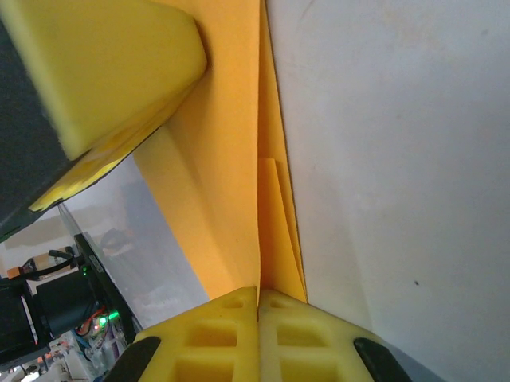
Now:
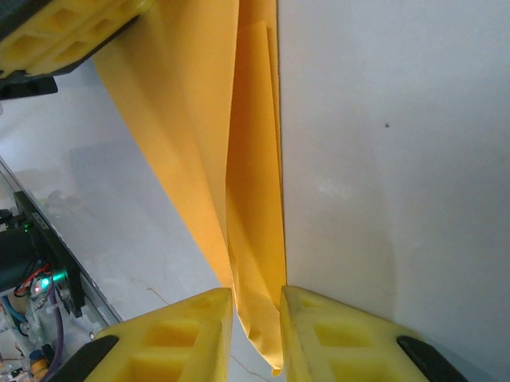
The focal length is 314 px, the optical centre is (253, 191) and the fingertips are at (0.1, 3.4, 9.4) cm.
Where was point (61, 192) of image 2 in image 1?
[115, 231]
